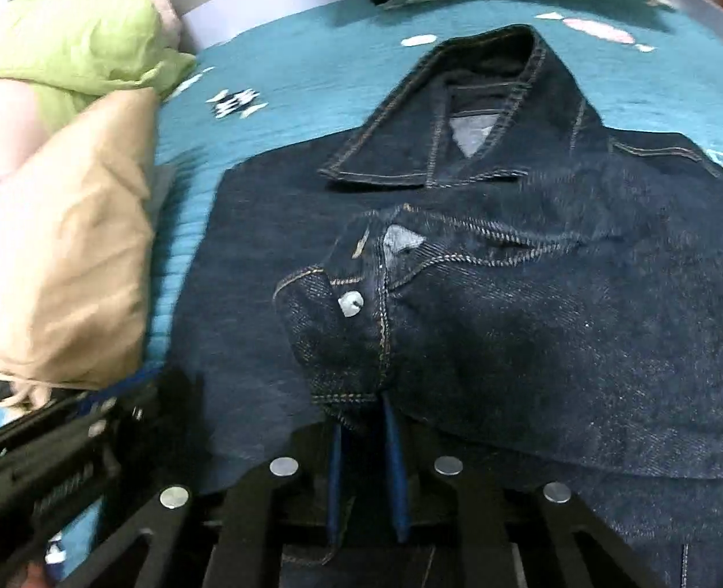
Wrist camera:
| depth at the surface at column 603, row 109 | 8 in. |
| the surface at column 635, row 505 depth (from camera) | 3 in. |
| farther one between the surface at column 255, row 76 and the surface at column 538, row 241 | The surface at column 255, row 76. |
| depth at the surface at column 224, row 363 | 7 in. |
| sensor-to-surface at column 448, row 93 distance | 9 in. |
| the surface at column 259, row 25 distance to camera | 26 in. |
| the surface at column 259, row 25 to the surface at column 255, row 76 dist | 17 in. |
